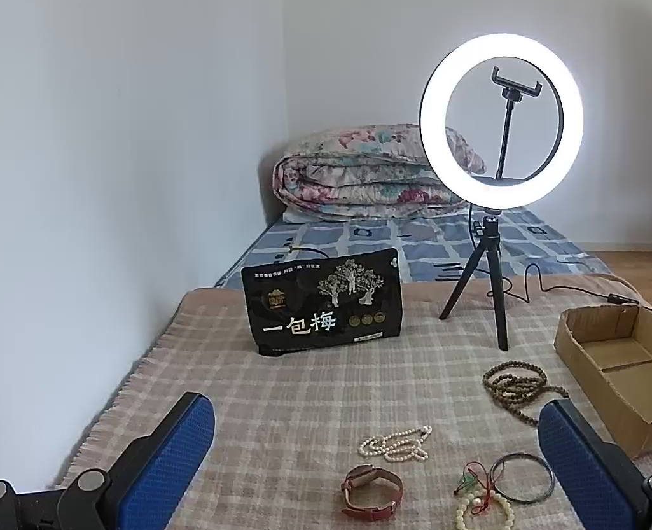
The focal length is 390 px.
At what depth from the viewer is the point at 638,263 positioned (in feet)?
5.168

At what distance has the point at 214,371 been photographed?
0.561 m

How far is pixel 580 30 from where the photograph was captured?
1380 mm

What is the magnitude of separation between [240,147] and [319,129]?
70.2 centimetres

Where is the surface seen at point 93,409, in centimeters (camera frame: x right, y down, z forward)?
(-34.1, 19.8, 46.5)

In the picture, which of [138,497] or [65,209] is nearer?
[138,497]

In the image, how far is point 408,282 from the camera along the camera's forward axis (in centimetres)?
84.9

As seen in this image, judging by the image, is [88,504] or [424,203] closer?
[88,504]

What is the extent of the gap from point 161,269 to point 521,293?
701mm

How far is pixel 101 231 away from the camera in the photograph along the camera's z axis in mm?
525

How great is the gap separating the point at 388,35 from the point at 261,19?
2.014ft

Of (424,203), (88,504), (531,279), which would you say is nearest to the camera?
(88,504)

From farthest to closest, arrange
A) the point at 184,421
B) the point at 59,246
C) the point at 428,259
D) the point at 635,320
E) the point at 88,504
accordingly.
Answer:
the point at 428,259, the point at 635,320, the point at 59,246, the point at 184,421, the point at 88,504

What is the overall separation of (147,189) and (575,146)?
716 millimetres

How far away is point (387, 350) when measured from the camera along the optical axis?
579 millimetres

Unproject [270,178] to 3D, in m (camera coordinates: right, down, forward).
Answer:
(-0.216, -0.328, 1.461)

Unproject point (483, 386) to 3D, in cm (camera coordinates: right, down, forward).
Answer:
(20.7, 16.1, 47.2)

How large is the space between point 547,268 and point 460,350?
1.518 ft

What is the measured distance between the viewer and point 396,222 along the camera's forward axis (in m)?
1.323

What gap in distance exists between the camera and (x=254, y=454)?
1.318ft

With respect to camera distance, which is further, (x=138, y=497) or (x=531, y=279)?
(x=531, y=279)

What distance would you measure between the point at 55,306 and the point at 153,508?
1.539 ft

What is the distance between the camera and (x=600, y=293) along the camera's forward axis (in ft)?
2.182
